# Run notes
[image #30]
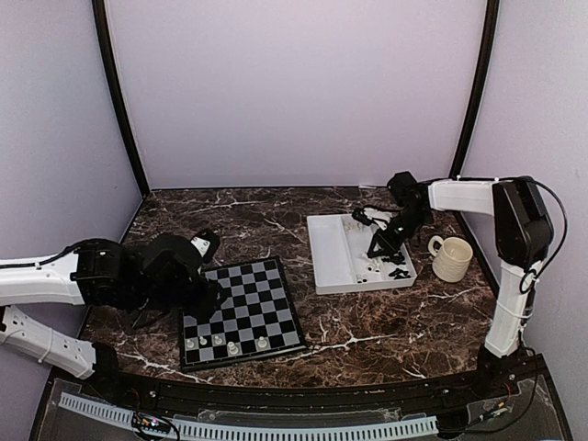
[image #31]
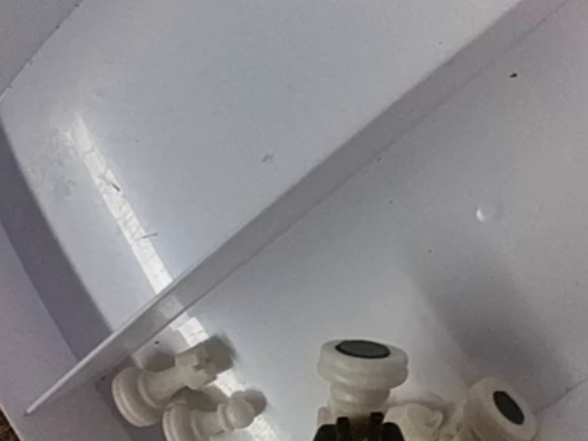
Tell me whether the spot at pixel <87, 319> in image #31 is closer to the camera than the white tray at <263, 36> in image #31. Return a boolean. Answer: false
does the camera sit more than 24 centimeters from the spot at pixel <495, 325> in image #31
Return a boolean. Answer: false
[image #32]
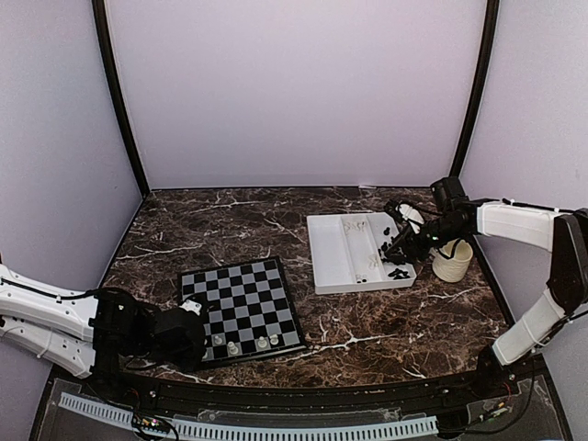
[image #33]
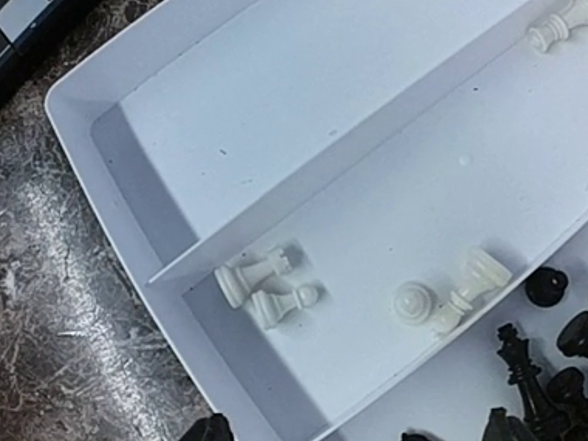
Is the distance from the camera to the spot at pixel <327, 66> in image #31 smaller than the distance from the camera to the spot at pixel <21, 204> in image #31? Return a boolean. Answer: true
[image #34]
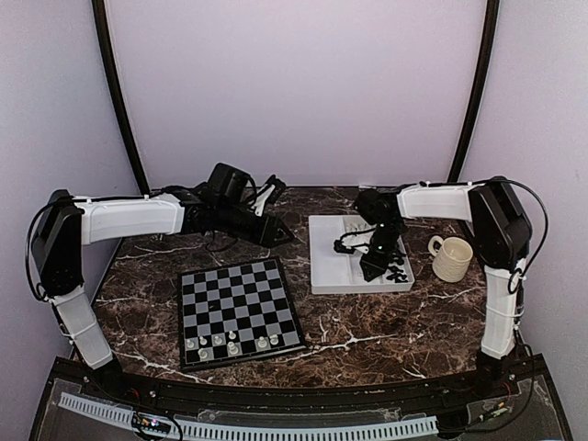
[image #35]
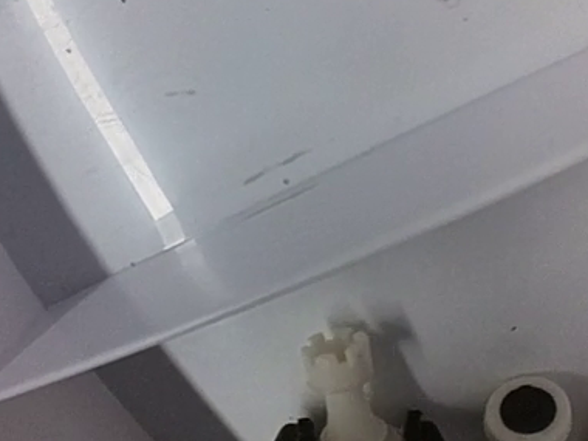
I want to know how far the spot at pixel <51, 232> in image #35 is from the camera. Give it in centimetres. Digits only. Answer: 9.2
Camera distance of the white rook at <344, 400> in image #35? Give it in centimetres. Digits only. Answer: 8.7
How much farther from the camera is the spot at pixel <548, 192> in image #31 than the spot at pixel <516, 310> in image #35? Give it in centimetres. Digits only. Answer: 3.1
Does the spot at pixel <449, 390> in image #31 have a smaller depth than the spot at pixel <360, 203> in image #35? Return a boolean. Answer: false
